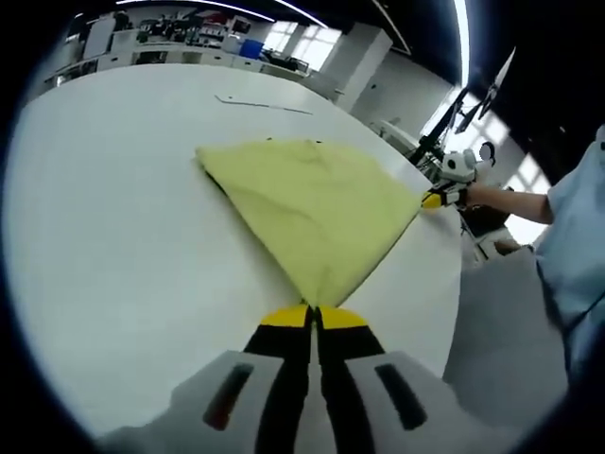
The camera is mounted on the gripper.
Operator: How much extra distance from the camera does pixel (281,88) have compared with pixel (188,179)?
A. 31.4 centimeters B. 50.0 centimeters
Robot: B. 50.0 centimeters
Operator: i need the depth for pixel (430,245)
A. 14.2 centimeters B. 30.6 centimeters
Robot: B. 30.6 centimeters
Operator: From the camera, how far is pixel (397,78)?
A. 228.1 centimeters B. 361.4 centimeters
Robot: B. 361.4 centimeters
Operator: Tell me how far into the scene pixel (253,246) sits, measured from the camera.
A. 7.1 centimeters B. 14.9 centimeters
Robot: B. 14.9 centimeters
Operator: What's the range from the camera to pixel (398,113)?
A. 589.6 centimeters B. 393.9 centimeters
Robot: B. 393.9 centimeters
